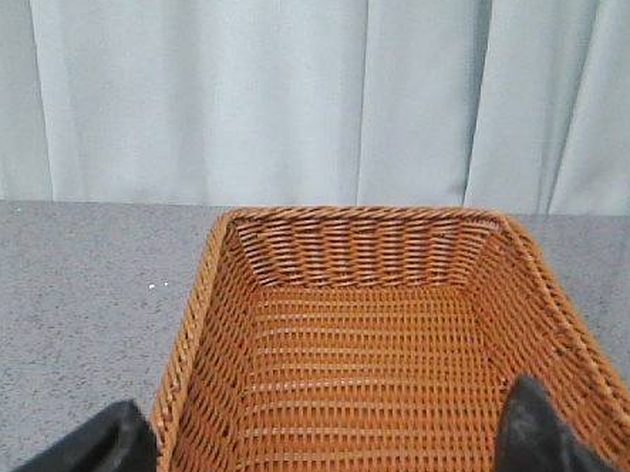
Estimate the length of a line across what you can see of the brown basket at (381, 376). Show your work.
Physical span ≈ 24.3 cm
Edge pixels: (156, 400), (621, 383)
Span in pixels = √((621 − 156)² + (400 − 383)²) = 465 px
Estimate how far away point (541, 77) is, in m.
0.68
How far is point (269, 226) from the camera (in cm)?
55.7
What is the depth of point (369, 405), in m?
0.44
